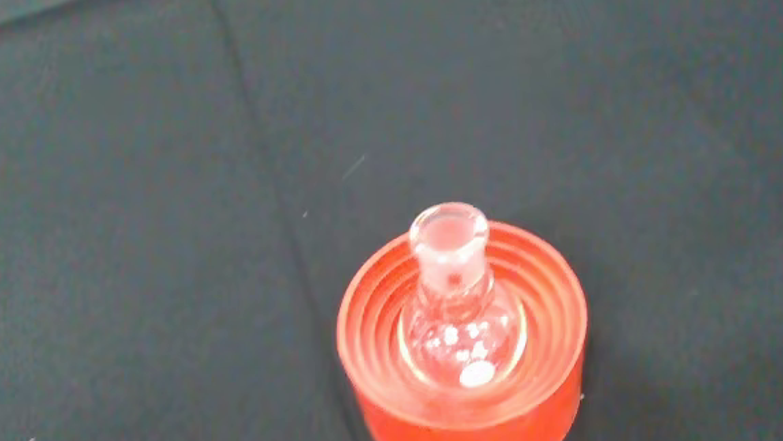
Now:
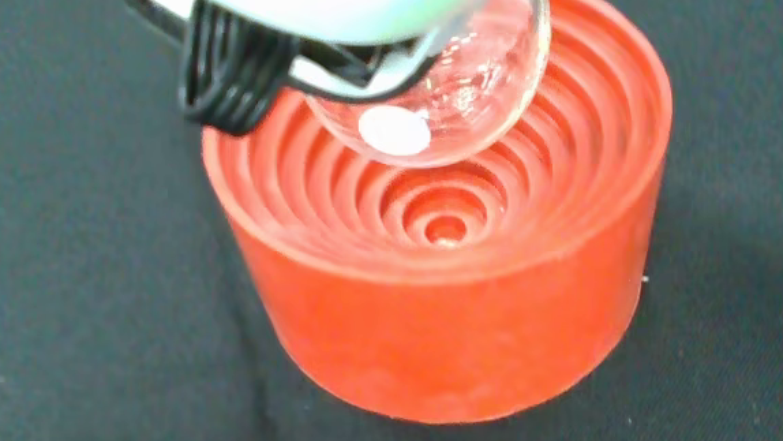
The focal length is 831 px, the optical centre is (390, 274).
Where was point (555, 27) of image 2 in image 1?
[526, 262]
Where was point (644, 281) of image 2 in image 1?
[581, 399]
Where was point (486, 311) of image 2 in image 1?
[487, 438]
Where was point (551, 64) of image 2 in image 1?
[524, 282]
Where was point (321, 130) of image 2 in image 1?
[394, 320]
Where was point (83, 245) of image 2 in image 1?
[248, 371]
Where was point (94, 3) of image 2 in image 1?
[231, 190]
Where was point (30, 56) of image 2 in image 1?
[195, 232]
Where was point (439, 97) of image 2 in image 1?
[461, 328]
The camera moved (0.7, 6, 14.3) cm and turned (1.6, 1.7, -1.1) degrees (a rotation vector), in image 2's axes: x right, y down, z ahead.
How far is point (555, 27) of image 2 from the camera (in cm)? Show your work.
Match in image 1: (526, 262)
Lens distortion: small
Corrected for the turn = (526, 262) rotated by (-1.6, -1.7, 1.1) degrees = (501, 288)
Shift in y = 288 - 27 = 261 px
Pixels from centre = 288 - 274 = 14 px
Depth = (focal length × move down - pixels from centre × move ahead) / shift = (831 × 6 - 14 × 14.3) / 261 = (4986 - 200.2) / 261 = 4785.8 / 261 = 18.3 cm
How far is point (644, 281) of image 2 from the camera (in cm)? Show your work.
Match in image 1: (581, 399)
Lens distortion: small
Corrected for the turn = (581, 399) rotated by (-1.6, -1.7, 1.1) degrees = (553, 425)
Shift in y = 425 - 281 = 144 px
Pixels from centre = 425 - 274 = 151 px
Depth = (focal length × move down - pixels from centre × move ahead) / shift = (831 × 6 - 151 × 14.3) / 144 = (4986 - 2159.3) / 144 = 2826.7 / 144 = 19.6 cm
